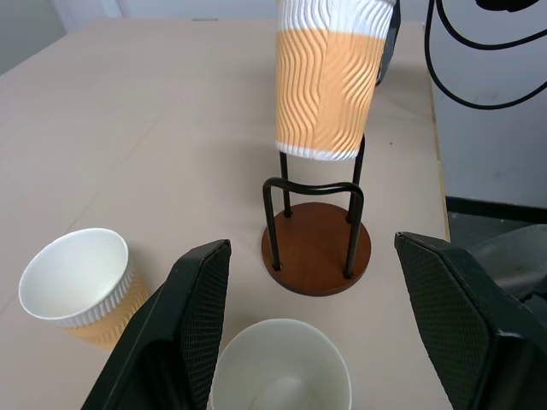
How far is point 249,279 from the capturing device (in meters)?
0.299

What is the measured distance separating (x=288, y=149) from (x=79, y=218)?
0.263 meters

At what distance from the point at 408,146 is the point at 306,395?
11.34 inches

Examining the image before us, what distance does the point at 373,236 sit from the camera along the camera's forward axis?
1.039ft

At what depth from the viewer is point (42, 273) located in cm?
22.8

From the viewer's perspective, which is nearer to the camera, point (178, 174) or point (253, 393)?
point (253, 393)

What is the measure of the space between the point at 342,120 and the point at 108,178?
0.992 feet

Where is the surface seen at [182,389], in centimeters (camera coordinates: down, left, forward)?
(3.6, 1.8, 6.6)

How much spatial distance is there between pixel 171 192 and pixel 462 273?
0.337 metres

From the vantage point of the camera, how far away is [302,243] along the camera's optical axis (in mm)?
308

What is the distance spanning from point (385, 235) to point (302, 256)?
0.272 feet

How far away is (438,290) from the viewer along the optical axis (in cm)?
7.6

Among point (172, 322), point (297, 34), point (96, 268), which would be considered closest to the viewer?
point (172, 322)

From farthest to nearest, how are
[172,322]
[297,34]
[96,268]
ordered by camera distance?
[96,268], [297,34], [172,322]

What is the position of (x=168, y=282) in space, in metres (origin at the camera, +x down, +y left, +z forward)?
(0.017, 0.023, 0.073)

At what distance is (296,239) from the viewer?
1.020 feet

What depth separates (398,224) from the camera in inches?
12.73

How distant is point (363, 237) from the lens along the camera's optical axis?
1.014 feet

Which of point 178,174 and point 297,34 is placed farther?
point 178,174

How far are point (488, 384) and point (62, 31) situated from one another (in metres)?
1.085

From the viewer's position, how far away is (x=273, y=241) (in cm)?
26.6

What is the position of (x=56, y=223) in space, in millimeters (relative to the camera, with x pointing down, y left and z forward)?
(18, 231, 356)
